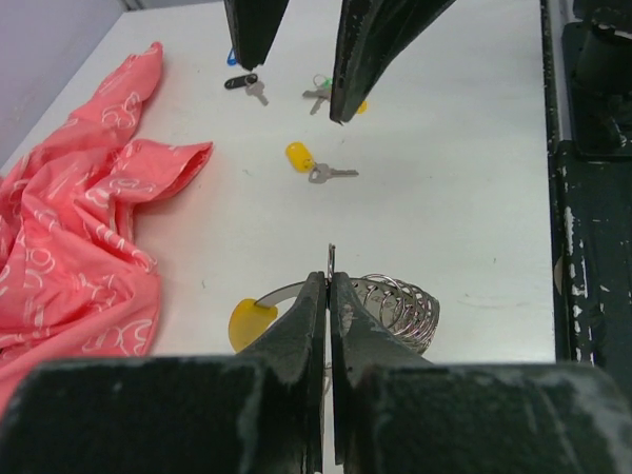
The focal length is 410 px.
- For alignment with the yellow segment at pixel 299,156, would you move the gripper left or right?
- Left.
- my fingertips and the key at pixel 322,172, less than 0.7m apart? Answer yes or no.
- Yes.
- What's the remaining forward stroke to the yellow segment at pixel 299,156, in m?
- About 0.268m.
